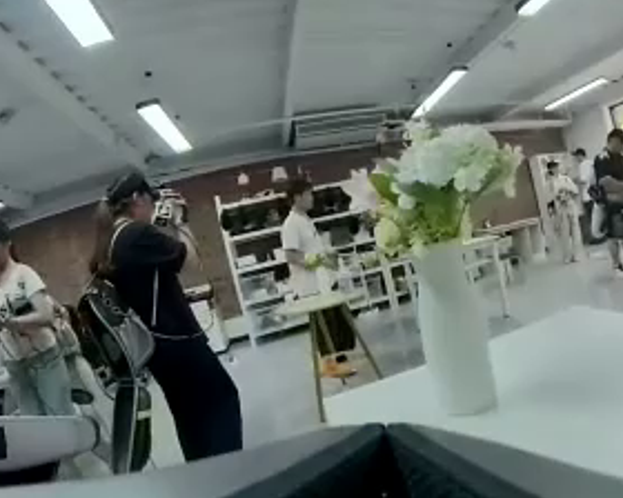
**how far between the surface at (103, 101) and the surface at (394, 105)
(Unit: feet) No need to be exact. Return JSON.**
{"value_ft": 11}

**Does the camera see the surface at (103, 101) from a shorter distance than the surface at (254, 310)? Return JSON.**
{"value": true}

**Work out how far the surface at (394, 105) is from the camera's viewpoint. (Unit: feet) No need to be exact. Return JSON.**
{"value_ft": 14}

